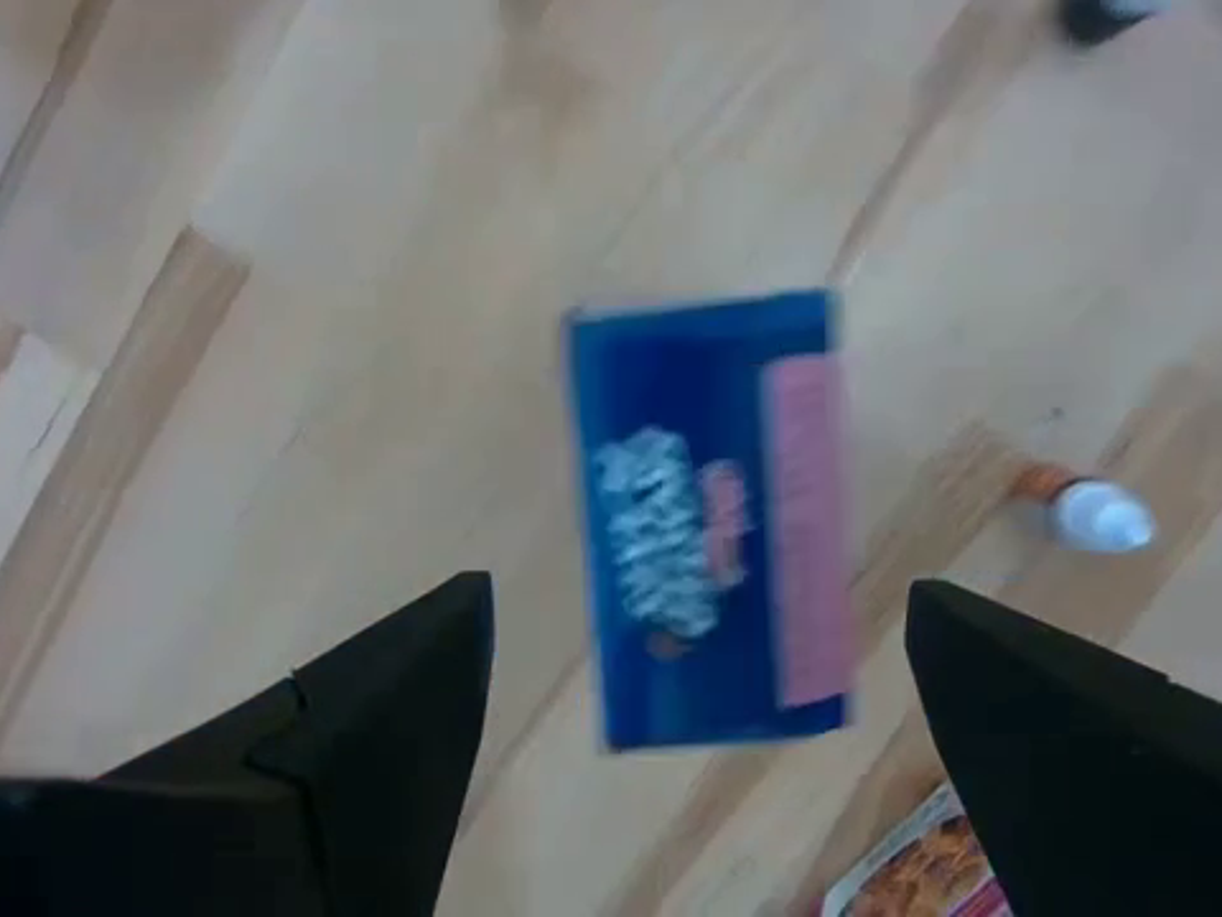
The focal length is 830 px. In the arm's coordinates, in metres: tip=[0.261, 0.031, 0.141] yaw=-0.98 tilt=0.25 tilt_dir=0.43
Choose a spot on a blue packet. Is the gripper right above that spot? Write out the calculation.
Blue packet: at (714, 520)
Going straight down, the gripper lands at: (691, 581)
Gap right in the picture ≈ 0.004 m
Gap up in the picture ≈ 0.009 m
Picture right, in the arm's axes = (cos(yaw), sin(yaw)) = (cos(-0.98), sin(-0.98)) = (0.557, -0.830)
Picture up, in the arm's axes = (-sin(yaw), cos(yaw)) = (0.830, 0.557)
Move = gap right × picture right + gap up × picture up = 0.004 × (0.557, -0.830) + 0.009 × (0.830, 0.557) = (0.010, 0.002) m
Target = tip + move = (0.261, 0.031) + (0.010, 0.002) = (0.271, 0.033) m
Length of the move = √(0.010² + 0.002²) = 0.010 m
Lined up (within 0.02 m)? 0.010 < 0.02, so yes
